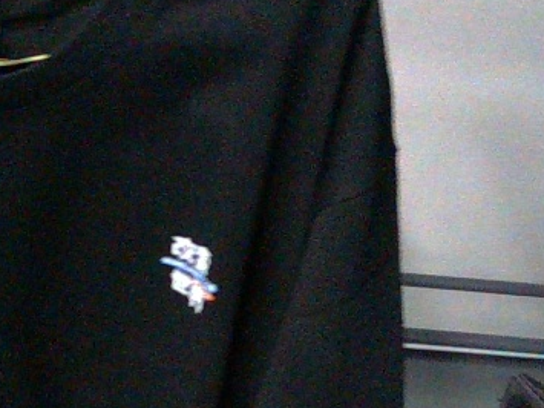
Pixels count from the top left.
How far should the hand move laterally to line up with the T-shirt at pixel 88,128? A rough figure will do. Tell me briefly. Looks like 6 cm left.
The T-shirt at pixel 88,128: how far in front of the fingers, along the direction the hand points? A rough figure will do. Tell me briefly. 21 cm along the approach axis.
